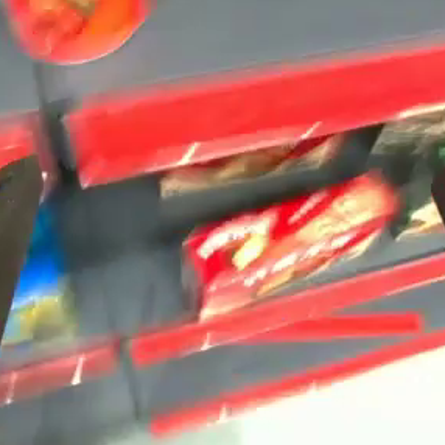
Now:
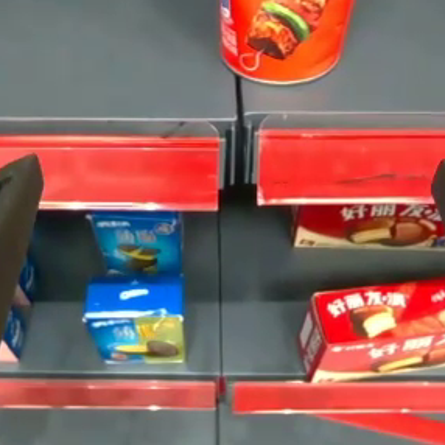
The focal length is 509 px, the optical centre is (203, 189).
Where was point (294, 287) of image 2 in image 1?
[172, 232]
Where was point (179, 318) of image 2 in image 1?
[56, 296]
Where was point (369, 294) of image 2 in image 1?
[233, 231]
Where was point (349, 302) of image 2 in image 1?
[215, 243]
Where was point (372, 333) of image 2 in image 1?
[242, 266]
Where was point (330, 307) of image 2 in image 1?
[200, 251]
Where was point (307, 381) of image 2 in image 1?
[195, 322]
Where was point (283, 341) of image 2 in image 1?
[171, 286]
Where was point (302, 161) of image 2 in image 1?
[116, 137]
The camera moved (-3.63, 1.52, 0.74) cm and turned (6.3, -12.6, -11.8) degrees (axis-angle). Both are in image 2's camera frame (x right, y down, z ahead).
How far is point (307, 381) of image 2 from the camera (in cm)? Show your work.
Same point in image 1: (195, 322)
Lens distortion: small
Corrected for the turn = (195, 322) rotated by (-6.3, 12.6, 11.8) degrees = (275, 393)
Parallax in x = 275 - 307 = -32 px
Pixels from centre = 275 - 203 = 72 px
Depth = (focal length * move right - pixels from centre * move ahead) / parallax = (509 * (-3.63) - 72 * 0.74) / (-32) = (-1847.67 - 53.28) / (-32) = -1900.95 / (-32) = 59.4 cm
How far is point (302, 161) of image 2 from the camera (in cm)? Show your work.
Same point in image 1: (116, 137)
Lens distortion: small
Corrected for the turn = (116, 137) rotated by (-6.3, 12.6, 11.8) degrees = (235, 188)
Parallax in x = 235 - 302 = -67 px
Pixels from centre = 235 - 203 = 32 px
Depth = (focal length * move right - pixels from centre * move ahead) / parallax = (509 * (-3.63) - 32 * 0.74) / (-67) = (-1847.67 - 23.68) / (-67) = -1871.35 / (-67) = 27.9 cm
